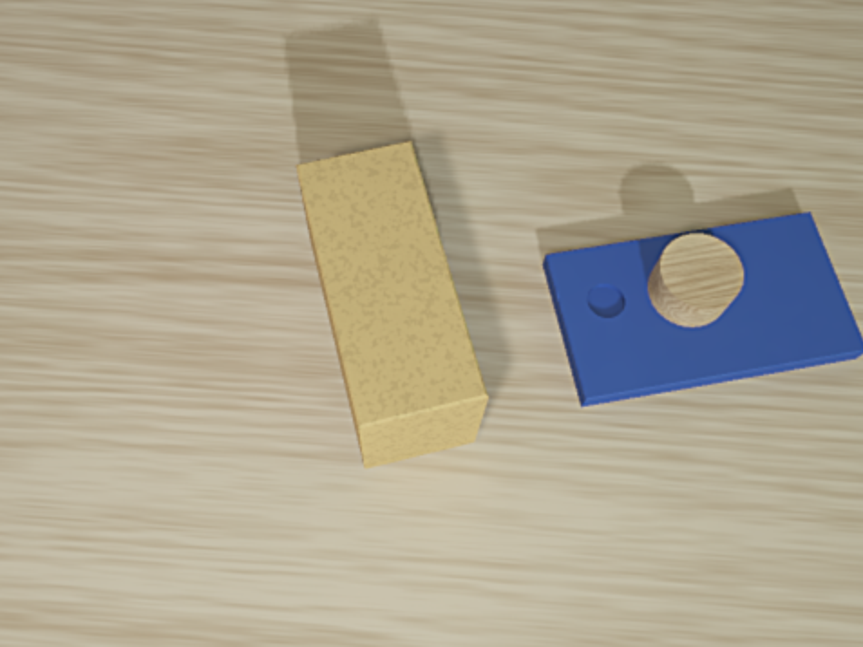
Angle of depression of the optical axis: 67°
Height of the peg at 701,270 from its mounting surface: 1.6 cm
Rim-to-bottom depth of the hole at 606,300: 0.3 cm
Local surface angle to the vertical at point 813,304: 90°
